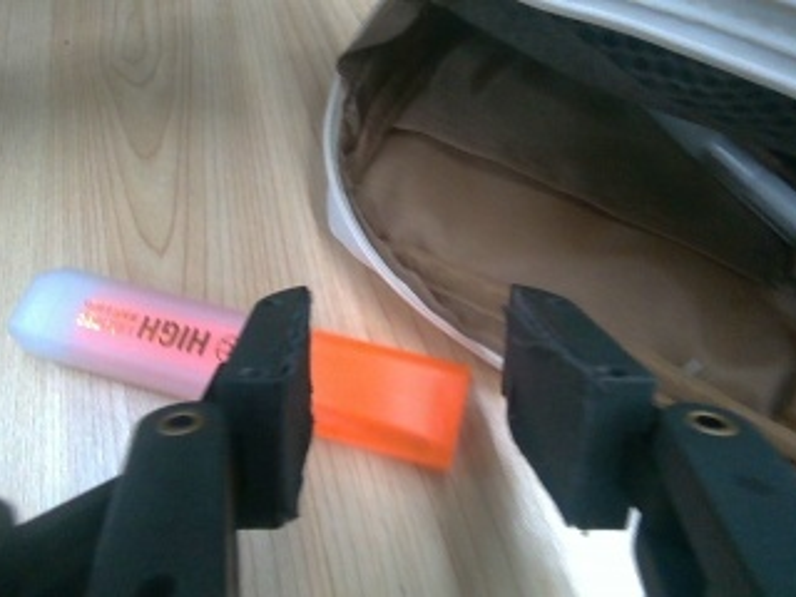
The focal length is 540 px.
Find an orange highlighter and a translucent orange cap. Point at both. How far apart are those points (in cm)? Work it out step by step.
Orange highlighter: at (128, 332), depth ≈ 13.5 cm
Translucent orange cap: at (391, 391), depth ≈ 12.1 cm
Gap in the image plane ≈ 6.6 cm
Depth gap = 13.5 - 12.1 = 1.4 cm
Distance = √(gap in the image plane² + depth gap²) = √(6.6² + 1.4²) = 6.7 cm
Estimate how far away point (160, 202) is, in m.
0.17
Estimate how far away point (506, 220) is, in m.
0.15
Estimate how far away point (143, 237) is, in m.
0.16
